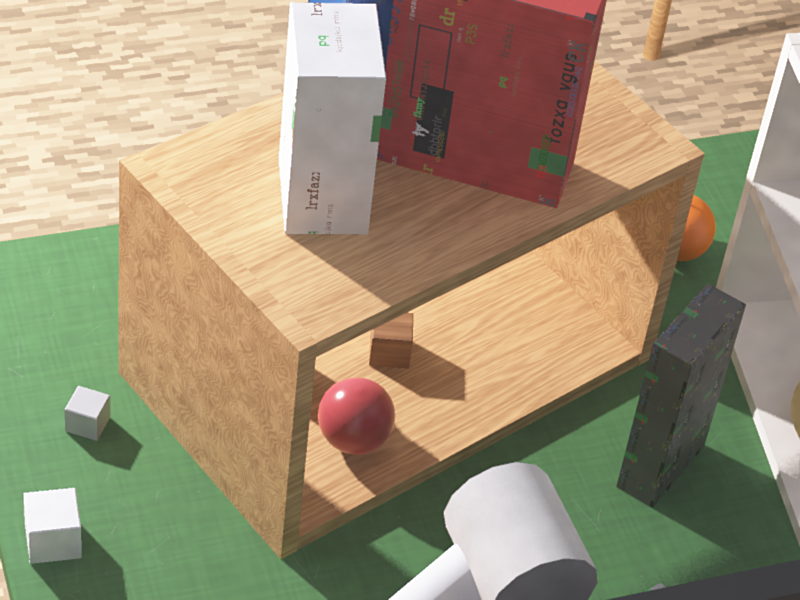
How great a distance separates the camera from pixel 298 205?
173.3 cm

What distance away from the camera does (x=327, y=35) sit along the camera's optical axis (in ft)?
5.49

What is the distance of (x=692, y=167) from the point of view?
6.144ft

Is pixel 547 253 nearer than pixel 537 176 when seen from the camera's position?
No

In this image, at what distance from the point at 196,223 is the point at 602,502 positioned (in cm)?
44.9

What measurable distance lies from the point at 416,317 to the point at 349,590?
0.31 meters

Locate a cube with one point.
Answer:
[52, 525]

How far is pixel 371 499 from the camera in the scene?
1886mm

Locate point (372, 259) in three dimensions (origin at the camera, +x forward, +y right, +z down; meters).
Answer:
(1.745, -0.022, -0.032)

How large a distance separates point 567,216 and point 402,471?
27.7 centimetres

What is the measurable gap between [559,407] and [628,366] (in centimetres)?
8.3

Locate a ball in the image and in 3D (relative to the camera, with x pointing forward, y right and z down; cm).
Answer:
[356, 415], at (187.0, -3.7, 9.8)

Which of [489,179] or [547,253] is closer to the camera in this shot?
[489,179]

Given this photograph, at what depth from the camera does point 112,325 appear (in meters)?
2.02

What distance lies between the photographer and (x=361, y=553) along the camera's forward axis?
1.86 metres

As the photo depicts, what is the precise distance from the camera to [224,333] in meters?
1.76

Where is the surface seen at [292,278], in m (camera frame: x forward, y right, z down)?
(1.722, -0.084, -0.017)

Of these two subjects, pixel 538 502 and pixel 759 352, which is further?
pixel 759 352

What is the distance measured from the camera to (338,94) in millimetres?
1654
